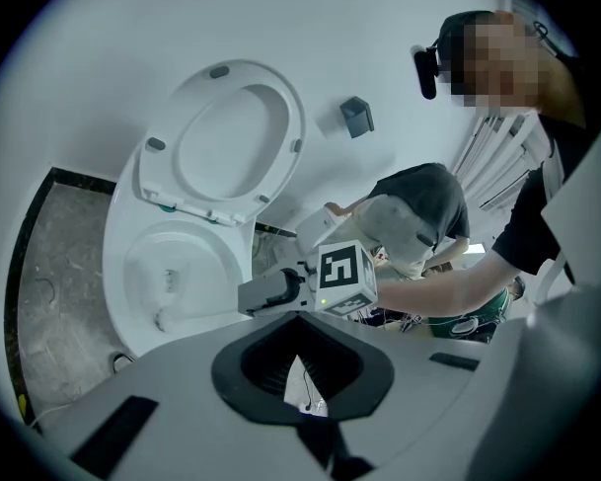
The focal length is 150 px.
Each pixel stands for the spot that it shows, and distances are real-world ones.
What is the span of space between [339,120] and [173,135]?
2.486ft

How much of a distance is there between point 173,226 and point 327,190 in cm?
103.2

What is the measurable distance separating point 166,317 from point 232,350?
44.7cm

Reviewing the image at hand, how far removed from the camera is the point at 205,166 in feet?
1.023

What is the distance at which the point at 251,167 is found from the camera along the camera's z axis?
1.268 ft

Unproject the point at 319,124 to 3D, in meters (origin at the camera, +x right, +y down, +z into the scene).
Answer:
(0.100, -0.581, 0.636)

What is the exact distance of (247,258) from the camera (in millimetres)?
484

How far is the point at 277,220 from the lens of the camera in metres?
1.302

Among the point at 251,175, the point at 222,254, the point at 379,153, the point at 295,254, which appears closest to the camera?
the point at 251,175

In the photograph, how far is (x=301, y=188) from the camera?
3.348 ft

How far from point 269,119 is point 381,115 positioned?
0.763 metres

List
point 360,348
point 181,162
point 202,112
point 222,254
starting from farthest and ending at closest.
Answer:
point 222,254 > point 181,162 > point 202,112 > point 360,348

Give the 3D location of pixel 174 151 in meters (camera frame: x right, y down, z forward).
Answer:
(-0.269, -0.190, 0.229)

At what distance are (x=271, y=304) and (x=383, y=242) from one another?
584 mm

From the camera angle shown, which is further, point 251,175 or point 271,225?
point 271,225

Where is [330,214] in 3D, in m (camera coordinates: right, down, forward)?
(0.214, -0.184, 1.059)

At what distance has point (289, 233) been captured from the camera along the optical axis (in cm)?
154.9

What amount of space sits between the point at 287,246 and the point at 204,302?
36.78 inches

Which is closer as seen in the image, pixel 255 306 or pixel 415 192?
pixel 255 306

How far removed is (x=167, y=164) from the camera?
9.36 inches

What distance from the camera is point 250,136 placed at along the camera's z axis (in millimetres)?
324

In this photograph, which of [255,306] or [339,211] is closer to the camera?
[255,306]

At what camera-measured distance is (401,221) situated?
51.9 cm
